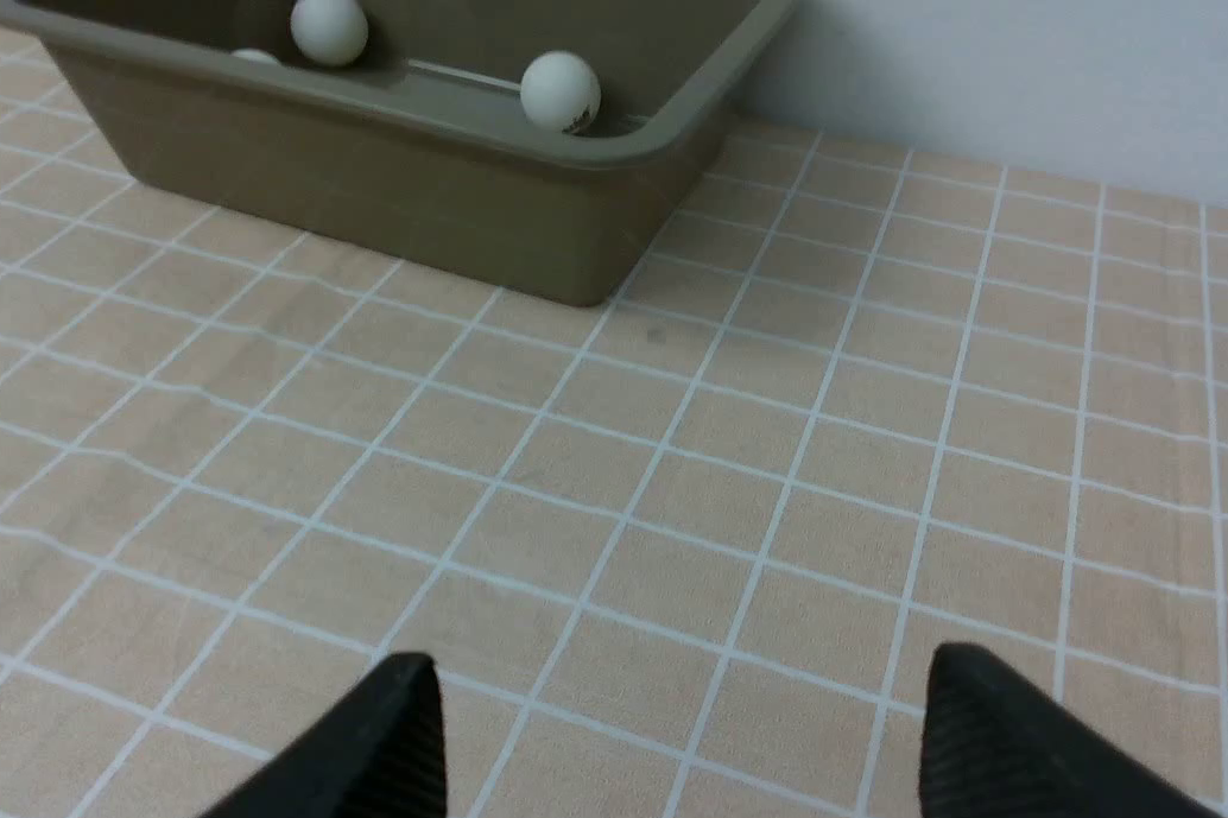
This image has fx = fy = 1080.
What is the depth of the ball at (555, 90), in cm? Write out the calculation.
Physical span: about 3.9 cm
Opposite edges: (522, 86), (599, 96)
Span in the image = sqrt((599 - 522)^2 + (96 - 86)^2) = 78 px
Depth = focal length * physical span / span in the image = 1080 * 3.9 / 78 = 54.0 cm
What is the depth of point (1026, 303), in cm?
46.9
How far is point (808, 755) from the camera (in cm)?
30.4
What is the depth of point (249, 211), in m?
0.485
